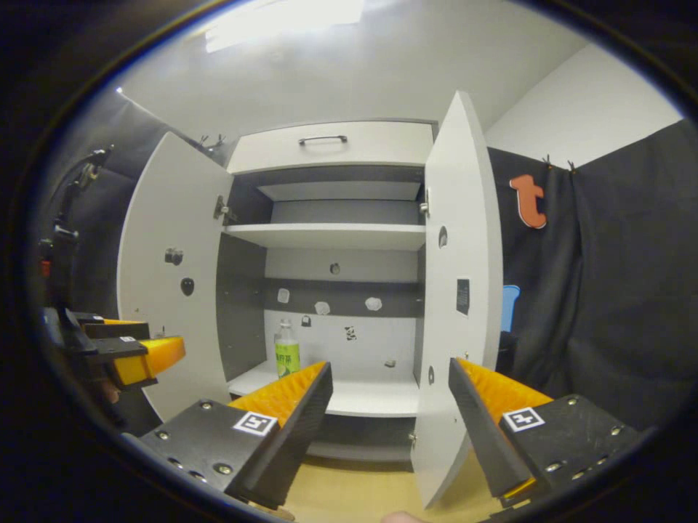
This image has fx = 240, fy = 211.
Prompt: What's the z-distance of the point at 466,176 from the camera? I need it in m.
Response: 0.209 m

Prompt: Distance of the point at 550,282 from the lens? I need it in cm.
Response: 69.3 cm

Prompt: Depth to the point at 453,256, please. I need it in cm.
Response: 25.5 cm

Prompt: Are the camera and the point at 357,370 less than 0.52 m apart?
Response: no

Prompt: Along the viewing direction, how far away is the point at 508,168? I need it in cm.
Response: 77.6 cm

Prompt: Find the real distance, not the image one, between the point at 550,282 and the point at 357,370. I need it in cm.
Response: 86.6 cm

